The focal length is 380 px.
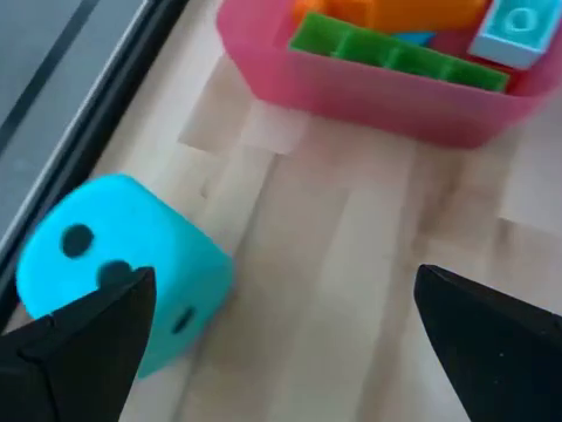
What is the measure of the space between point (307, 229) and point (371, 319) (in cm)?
6.7

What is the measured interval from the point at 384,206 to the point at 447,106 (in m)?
0.069

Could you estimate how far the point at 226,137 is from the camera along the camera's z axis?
275 millimetres

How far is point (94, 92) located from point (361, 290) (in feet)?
0.791

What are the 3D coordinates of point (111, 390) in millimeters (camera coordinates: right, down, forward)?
(-36, 38, 78)

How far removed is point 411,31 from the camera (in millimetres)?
246

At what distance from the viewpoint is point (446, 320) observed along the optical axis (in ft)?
0.310

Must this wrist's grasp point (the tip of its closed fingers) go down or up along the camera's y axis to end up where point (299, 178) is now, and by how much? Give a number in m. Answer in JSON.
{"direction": "up", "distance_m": 0.042}

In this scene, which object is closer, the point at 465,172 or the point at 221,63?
the point at 465,172

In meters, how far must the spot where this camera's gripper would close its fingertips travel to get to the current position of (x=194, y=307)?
0.102

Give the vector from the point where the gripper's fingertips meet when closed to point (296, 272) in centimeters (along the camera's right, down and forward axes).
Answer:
(0.7, 1.8, 12.8)

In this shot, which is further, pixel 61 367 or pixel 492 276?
pixel 492 276

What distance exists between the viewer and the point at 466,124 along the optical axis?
0.223 metres

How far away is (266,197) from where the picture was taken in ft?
0.841

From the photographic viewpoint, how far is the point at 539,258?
0.227 meters

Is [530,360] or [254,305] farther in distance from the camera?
[254,305]

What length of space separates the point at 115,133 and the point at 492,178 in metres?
0.267

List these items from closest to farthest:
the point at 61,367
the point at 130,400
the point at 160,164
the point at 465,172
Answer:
the point at 61,367 < the point at 130,400 < the point at 465,172 < the point at 160,164

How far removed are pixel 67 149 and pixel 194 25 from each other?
0.147 m

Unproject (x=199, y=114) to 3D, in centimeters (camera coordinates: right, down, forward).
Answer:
(-6.2, -7.3, 28.4)

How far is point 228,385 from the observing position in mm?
219

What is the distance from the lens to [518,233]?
233 mm

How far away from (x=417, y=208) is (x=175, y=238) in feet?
0.503

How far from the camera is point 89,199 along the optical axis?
17.9 centimetres

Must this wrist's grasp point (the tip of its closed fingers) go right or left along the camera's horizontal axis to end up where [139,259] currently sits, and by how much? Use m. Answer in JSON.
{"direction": "left", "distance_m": 0.066}

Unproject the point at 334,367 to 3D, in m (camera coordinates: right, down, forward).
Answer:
(0.030, 0.089, 0.218)

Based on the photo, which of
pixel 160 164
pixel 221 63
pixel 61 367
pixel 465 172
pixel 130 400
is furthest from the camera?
pixel 221 63
